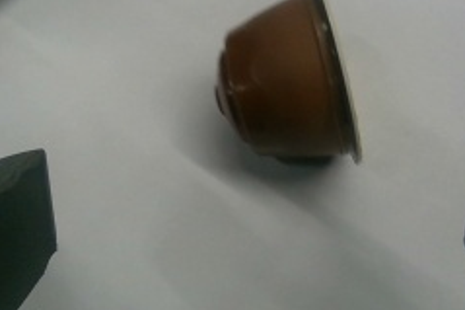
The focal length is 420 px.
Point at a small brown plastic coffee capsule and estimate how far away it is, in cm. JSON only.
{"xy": [286, 80], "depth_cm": 10.4}
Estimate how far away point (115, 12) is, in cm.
16.0
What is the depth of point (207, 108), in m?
0.145
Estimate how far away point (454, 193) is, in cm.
13.5
